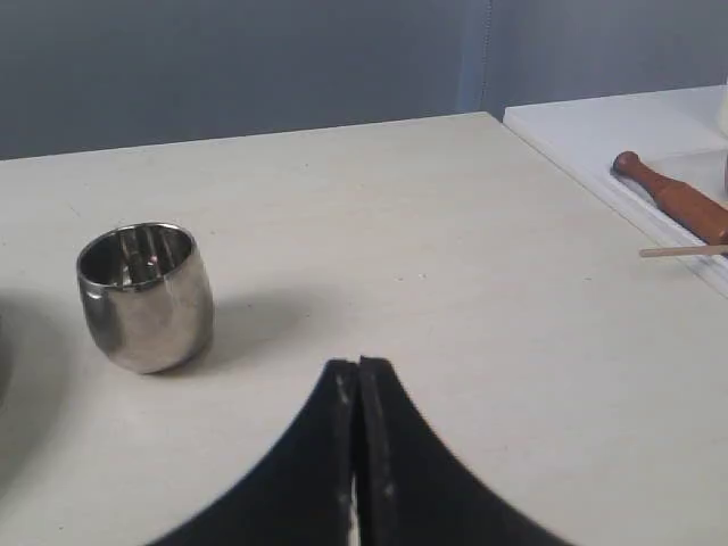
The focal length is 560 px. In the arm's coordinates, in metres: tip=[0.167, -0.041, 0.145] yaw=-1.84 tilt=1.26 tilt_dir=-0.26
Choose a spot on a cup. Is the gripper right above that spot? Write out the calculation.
Cup: at (148, 324)
Going straight down, the gripper lands: below the picture
Error right in the picture ≈ -0.123 m
Error up in the picture ≈ 0.154 m
Picture right, in the arm's axes = (cos(yaw), sin(yaw)) = (cos(-1.84), sin(-1.84)) = (-0.266, -0.964)
Picture up, in the arm's axes = (-sin(yaw), cos(yaw)) = (0.964, -0.266)
Move = error right * picture right + error up * picture up = -0.123 * (-0.266, -0.964) + 0.154 * (0.964, -0.266) = (0.181, 0.078) m
Goal = tip + move = (0.167, -0.041) + (0.181, 0.078) = (0.348, 0.037) m
Length of the move = sqrt(0.181^2 + 0.078^2) = 0.197 m
Lined up (within 0.02 m)? 0.197 >= 0.02, so no
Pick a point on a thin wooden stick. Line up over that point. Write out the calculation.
Thin wooden stick: at (711, 249)
Going straight down, the gripper lands: below the picture
Error right in the picture ≈ 0.268 m
Error up in the picture ≈ 0.266 m
Picture right, in the arm's axes = (cos(yaw), sin(yaw)) = (cos(-1.84), sin(-1.84)) = (-0.266, -0.964)
Picture up, in the arm's axes = (-sin(yaw), cos(yaw)) = (0.964, -0.266)
Move = error right * picture right + error up * picture up = 0.268 * (-0.266, -0.964) + 0.266 * (0.964, -0.266) = (0.185, -0.329) m
Goal = tip + move = (0.167, -0.041) + (0.185, -0.329) = (0.352, -0.370) m
Length of the move = sqrt(0.185^2 + (-0.329)^2) = 0.377 m
Lined up already (within 0.02 m)? 0.377 >= 0.02, so no
